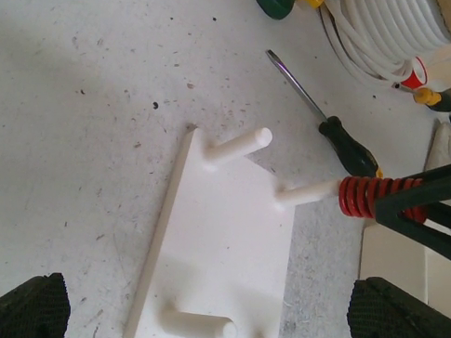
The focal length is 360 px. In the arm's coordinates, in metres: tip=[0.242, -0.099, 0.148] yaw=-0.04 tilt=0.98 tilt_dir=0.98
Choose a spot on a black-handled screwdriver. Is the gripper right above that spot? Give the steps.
Black-handled screwdriver: at (349, 147)
Spot straight below the gripper: (59, 297)
Error right in the picture: about 0.281 m
Error up in the picture: about 0.157 m
Picture right, in the arm's axes = (cos(yaw), sin(yaw)) = (cos(-0.04), sin(-0.04)) = (0.999, -0.040)
Picture up, in the arm's axes = (-sin(yaw), cos(yaw)) = (0.040, 0.999)
Move = error right * picture right + error up * picture up = 0.281 * (0.999, -0.040) + 0.157 * (0.040, 0.999) = (0.287, 0.146) m
Target = tip + move = (0.242, -0.099) + (0.287, 0.146) = (0.529, 0.047) m
Length of the move = sqrt(0.287^2 + 0.146^2) = 0.322 m
Lined up (within 0.02 m)? 0.322 >= 0.02, so no
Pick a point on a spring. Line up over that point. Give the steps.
Spring: at (369, 195)
Spot straight below the gripper: (59, 297)
Error right in the picture: about 0.152 m
Error up in the picture: about 0.061 m
Picture right, in the arm's axes = (cos(yaw), sin(yaw)) = (cos(-0.04), sin(-0.04)) = (0.999, -0.040)
Picture up, in the arm's axes = (-sin(yaw), cos(yaw)) = (0.040, 0.999)
Move = error right * picture right + error up * picture up = 0.152 * (0.999, -0.040) + 0.061 * (0.040, 0.999) = (0.154, 0.055) m
Target = tip + move = (0.242, -0.099) + (0.154, 0.055) = (0.396, -0.044) m
Length of the move = sqrt(0.154^2 + 0.055^2) = 0.164 m
Lined up before moving (within 0.02 m)? 0.164 >= 0.02, so no
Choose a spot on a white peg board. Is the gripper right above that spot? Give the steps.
White peg board: at (223, 250)
Spot straight below the gripper: (59, 297)
Error right in the picture: about 0.108 m
Error up in the picture: about 0.033 m
Picture right, in the arm's axes = (cos(yaw), sin(yaw)) = (cos(-0.04), sin(-0.04)) = (0.999, -0.040)
Picture up, in the arm's axes = (-sin(yaw), cos(yaw)) = (0.040, 0.999)
Move = error right * picture right + error up * picture up = 0.108 * (0.999, -0.040) + 0.033 * (0.040, 0.999) = (0.109, 0.029) m
Target = tip + move = (0.242, -0.099) + (0.109, 0.029) = (0.351, -0.070) m
Length of the move = sqrt(0.109^2 + 0.029^2) = 0.113 m
Lined up (within 0.02 m)? 0.113 >= 0.02, so no
